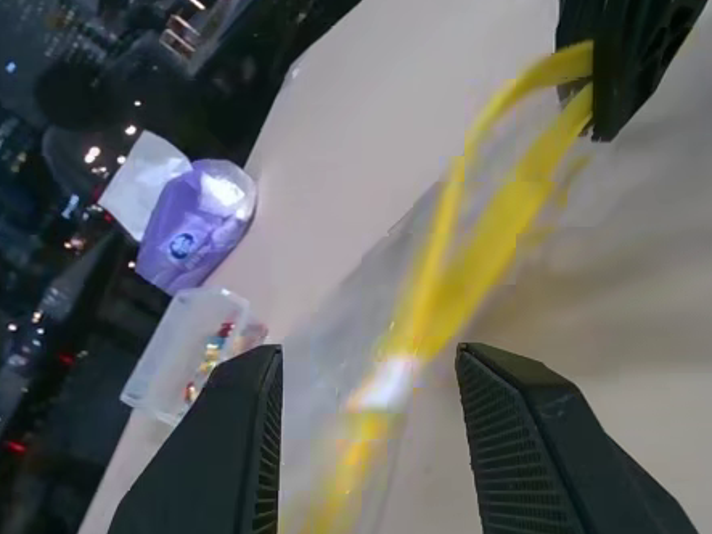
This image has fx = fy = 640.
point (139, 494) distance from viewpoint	6.3 cm
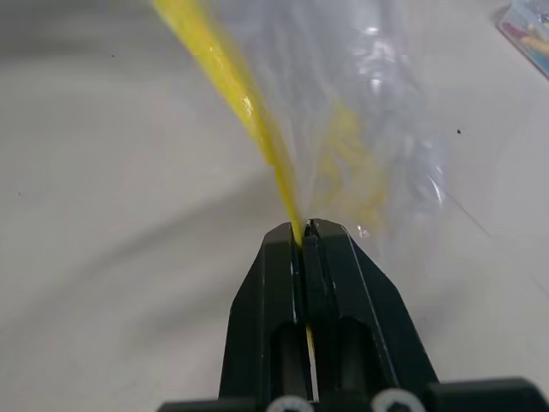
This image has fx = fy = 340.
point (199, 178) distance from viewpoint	15.7 cm
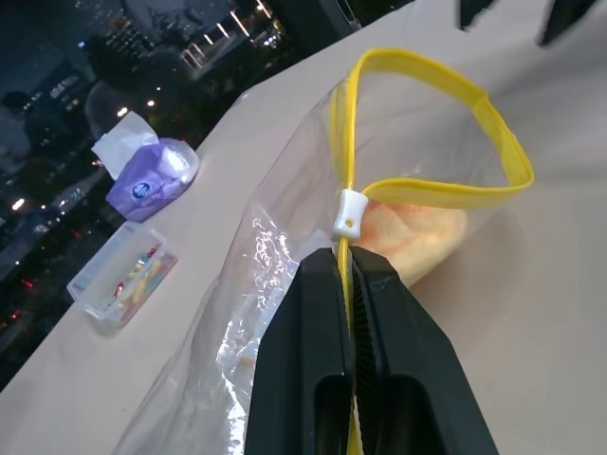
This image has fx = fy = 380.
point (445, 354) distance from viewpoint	6.4 cm
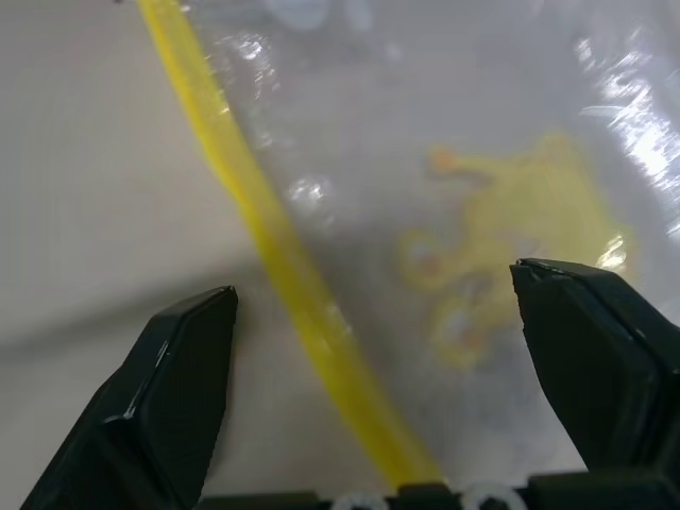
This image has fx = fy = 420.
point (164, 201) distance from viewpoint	10.7 cm
